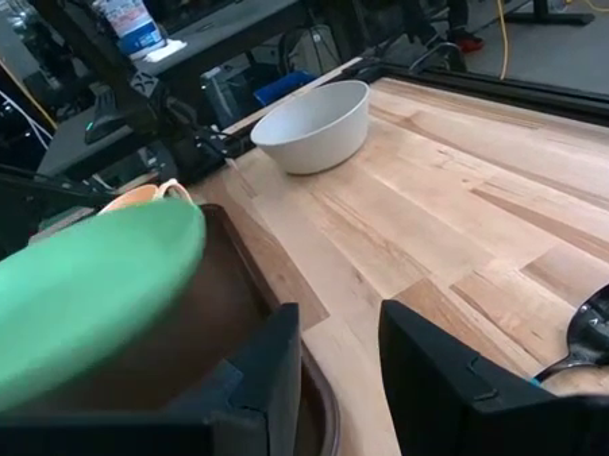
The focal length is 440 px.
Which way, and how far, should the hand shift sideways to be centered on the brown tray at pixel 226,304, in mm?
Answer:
79 to the left
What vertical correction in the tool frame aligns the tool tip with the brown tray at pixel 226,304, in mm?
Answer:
153 down
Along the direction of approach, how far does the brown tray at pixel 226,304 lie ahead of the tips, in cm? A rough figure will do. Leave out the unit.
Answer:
29
